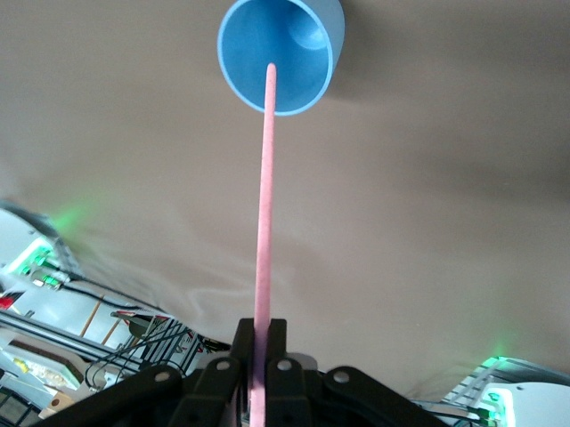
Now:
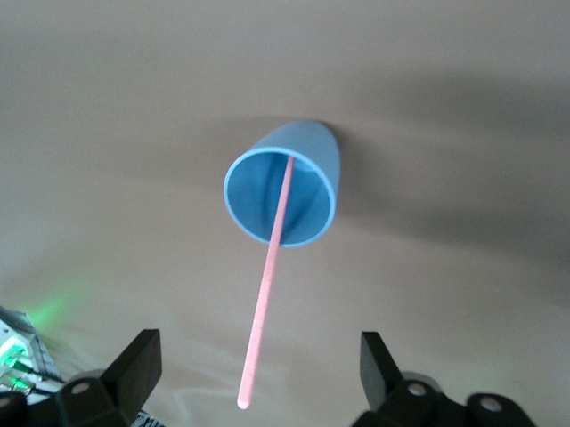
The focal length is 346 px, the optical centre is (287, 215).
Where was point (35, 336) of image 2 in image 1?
[58, 240]
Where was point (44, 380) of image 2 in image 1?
[72, 280]
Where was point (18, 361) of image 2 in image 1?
[45, 261]
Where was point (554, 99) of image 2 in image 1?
out of view
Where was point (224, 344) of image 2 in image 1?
[233, 244]
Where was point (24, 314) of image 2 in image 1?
[46, 218]
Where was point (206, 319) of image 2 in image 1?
[214, 219]
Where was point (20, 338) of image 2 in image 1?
[45, 240]
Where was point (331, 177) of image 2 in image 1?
[330, 30]
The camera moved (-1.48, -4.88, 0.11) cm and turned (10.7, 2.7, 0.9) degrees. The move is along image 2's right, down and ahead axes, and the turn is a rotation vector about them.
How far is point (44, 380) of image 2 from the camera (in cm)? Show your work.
Same point in image 1: (72, 280)
Lens distortion: small
Without the rotation = (72, 280) rotated by (-10.7, -2.7, -0.9) degrees = (37, 357)
Shift in y = 357 - 380 = -23 px
Pixels from centre = 357 - 215 = 142 px
Depth = (focal length * move down - pixels from centre * move ahead) / shift = (346 * (-4.88) - 142 * 0.11) / (-23) = (-1688.48 - 15.62) / (-23) = -1704.1 / (-23) = 74.1 cm
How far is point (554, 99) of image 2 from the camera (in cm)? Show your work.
Same point in image 1: out of view, so can't triangulate
Estimated depth: about 25.4 cm
